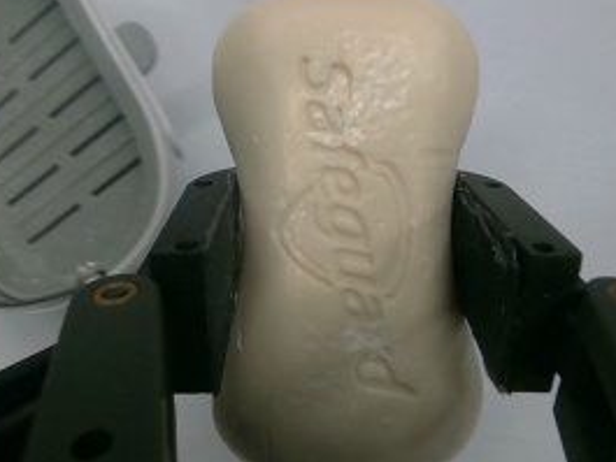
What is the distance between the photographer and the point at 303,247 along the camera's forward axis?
0.093 m

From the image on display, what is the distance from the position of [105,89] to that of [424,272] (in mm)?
129

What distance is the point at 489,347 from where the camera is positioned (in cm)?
8.6

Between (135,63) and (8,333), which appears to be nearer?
(135,63)

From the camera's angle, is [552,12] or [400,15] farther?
[552,12]

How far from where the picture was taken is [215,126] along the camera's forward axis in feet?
0.682

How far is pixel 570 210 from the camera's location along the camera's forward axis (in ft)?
0.671

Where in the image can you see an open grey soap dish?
[12, 140]

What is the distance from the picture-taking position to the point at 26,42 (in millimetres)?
175

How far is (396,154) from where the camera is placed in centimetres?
9.2

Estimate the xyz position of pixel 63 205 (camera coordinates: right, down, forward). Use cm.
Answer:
(-8.3, -0.9, 17.1)

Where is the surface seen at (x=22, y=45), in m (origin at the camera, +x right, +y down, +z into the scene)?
(-0.101, -0.066, 0.176)

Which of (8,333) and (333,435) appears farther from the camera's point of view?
(8,333)

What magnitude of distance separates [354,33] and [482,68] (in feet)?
0.468

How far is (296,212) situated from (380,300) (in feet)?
0.073

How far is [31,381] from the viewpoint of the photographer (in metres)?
0.070

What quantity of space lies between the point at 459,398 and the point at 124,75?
0.439 feet

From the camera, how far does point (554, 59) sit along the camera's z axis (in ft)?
0.697
